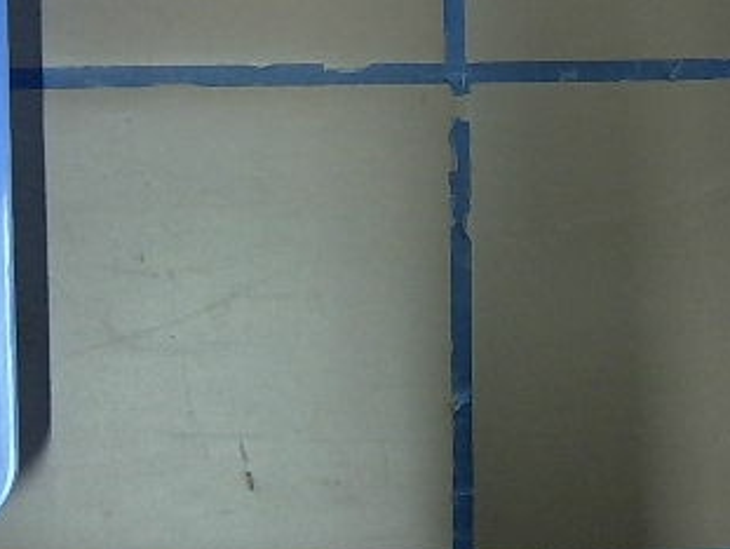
Distance between the point at <656, 240> and the point at <322, 531> please
Answer in cm. Round it. Tell me briefly.
Close to 21 cm.
Let me know the depth of the point at <700, 458>. Answer in cm. Round it. Tell me briefly.
It's about 53 cm away.
Give an estimate of the distance between the point at <17, 514> and the point at <465, 369>. Answer in cm. Round it. Tell me briefly.
I'd say 23 cm.
How far away does the point at <322, 531> sit from the point where this was shot? Answer in cm. Round it. Tell me briefly.
The camera is 54 cm from the point at <322, 531>.
Determine the distance from the point at <325, 148> to the point at <700, 458>. Answer in cm. Round it. Tell me briefly.
Estimated: 24 cm.
Give me the depth of the point at <17, 514>. Answer in cm. Round it. Tell me briefly.
Roughly 54 cm.
